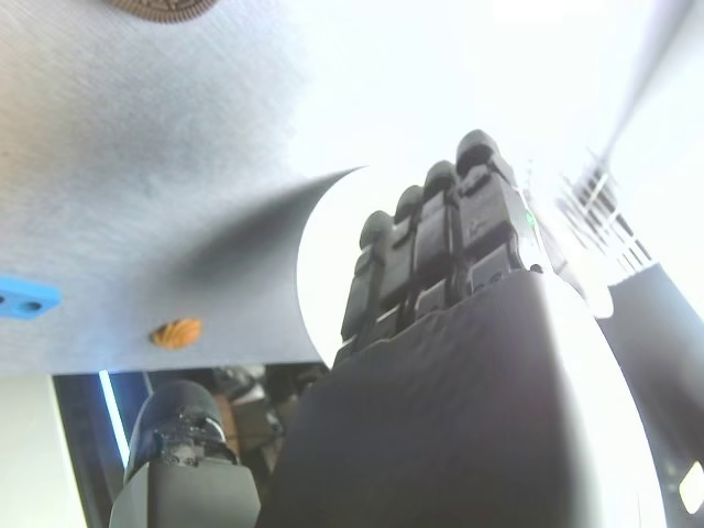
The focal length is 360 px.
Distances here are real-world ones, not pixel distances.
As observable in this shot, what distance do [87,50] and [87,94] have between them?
0.059 ft

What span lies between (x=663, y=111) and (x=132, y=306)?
0.589 meters

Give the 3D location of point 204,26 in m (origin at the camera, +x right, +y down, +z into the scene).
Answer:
(-0.067, -0.098, 0.138)

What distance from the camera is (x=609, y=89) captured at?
379mm

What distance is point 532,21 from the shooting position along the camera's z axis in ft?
0.766

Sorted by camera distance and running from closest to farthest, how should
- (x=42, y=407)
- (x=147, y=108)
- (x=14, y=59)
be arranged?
1. (x=14, y=59)
2. (x=147, y=108)
3. (x=42, y=407)

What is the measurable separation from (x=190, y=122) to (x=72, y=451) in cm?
53.1

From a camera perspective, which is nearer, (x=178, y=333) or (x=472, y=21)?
(x=472, y=21)

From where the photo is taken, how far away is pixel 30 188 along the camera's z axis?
155 mm

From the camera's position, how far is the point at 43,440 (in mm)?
457

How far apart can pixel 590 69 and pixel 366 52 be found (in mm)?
253

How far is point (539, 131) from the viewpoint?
1.227ft

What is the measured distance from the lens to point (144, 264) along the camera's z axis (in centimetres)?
23.8

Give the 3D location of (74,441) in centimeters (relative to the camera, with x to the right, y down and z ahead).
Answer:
(-40.8, 21.7, 47.9)

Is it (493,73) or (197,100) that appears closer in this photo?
(197,100)

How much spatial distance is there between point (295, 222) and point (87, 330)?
0.572 ft

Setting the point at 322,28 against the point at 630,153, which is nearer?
the point at 322,28

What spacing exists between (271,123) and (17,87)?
101 millimetres

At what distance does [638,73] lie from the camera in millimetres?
380

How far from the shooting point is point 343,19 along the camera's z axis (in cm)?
16.5

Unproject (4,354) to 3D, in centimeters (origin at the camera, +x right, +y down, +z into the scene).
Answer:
(-25.3, 5.0, 23.9)

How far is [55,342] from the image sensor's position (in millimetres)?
259

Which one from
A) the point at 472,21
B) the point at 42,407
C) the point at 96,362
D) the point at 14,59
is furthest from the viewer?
the point at 42,407
